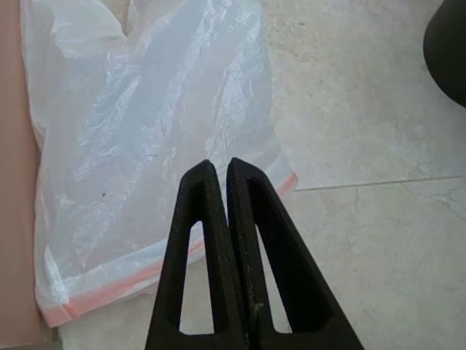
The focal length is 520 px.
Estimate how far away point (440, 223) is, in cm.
69.6
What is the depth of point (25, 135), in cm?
58.5
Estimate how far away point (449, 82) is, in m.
0.716
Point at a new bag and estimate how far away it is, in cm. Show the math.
Location: (139, 122)
Endpoints: (35, 136), (272, 123)
Apparent size = √((272 - 35)² + (136 - 123)²) = 237 px
Real size ≈ 27.2 cm
Distance from the camera = focal length × real size / apparent size = 520 × 27.2 / 237 = 59.7 cm
